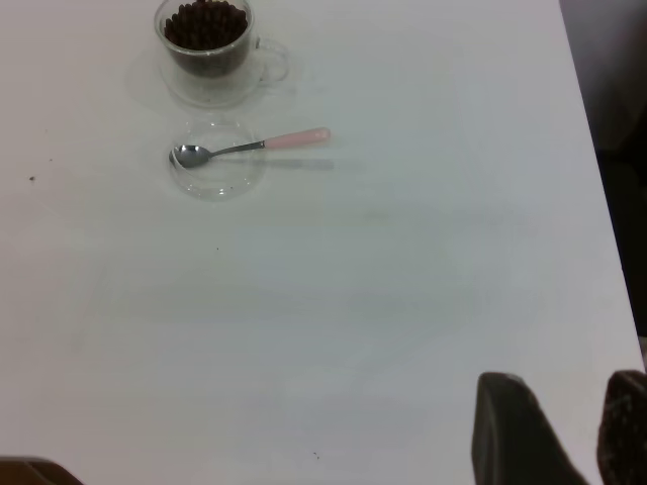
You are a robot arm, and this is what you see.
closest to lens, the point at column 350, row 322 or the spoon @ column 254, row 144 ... The point at column 350, row 322.
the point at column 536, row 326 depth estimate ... 49.5 centimetres.
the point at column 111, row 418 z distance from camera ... 45.8 centimetres.
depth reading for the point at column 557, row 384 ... 47.2 centimetres.
